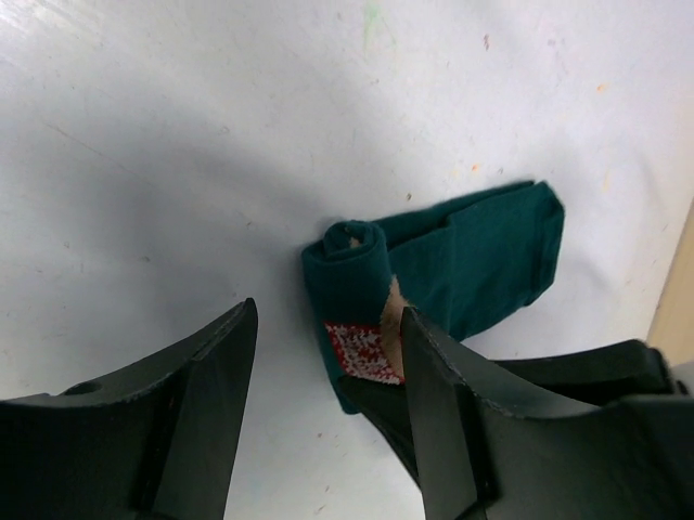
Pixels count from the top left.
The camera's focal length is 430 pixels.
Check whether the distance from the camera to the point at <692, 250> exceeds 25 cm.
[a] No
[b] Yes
b
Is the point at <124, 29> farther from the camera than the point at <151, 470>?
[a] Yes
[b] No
a
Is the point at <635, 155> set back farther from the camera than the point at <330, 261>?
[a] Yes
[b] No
a
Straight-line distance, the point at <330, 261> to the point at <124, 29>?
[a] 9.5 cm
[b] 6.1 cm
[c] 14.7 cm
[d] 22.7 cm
a
